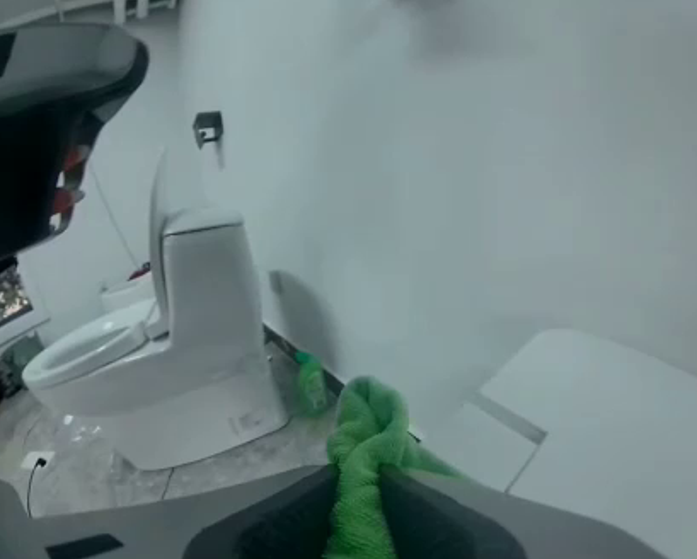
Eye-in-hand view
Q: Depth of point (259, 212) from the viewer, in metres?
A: It's roughly 0.949m from the lens.
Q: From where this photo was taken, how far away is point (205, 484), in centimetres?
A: 53.6cm or so.
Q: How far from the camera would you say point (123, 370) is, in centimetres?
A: Point (123, 370) sits about 46.7cm away.
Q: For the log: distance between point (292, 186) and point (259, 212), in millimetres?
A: Somewhere around 279mm.
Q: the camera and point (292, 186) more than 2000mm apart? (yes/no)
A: no
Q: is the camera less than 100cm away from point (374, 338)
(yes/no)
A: yes
